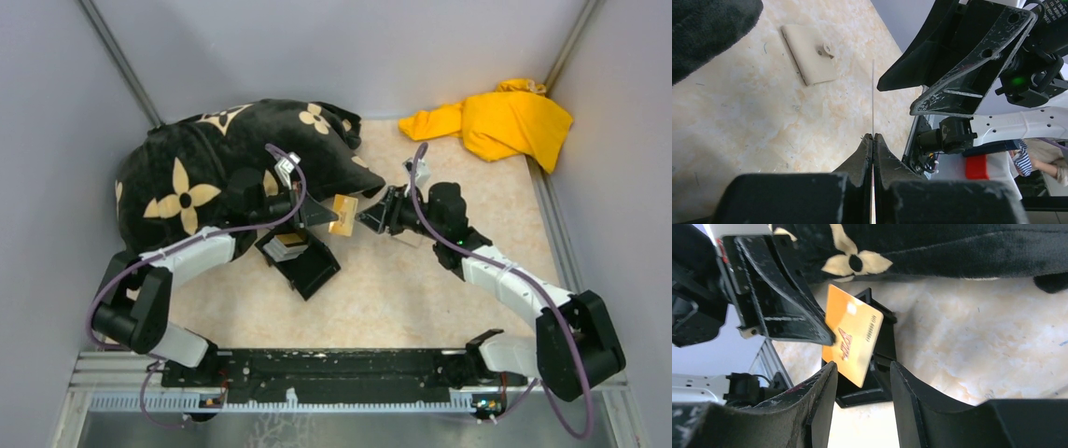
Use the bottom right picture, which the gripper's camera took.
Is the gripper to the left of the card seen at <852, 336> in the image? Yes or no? no
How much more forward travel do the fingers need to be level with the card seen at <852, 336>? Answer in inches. 1.2
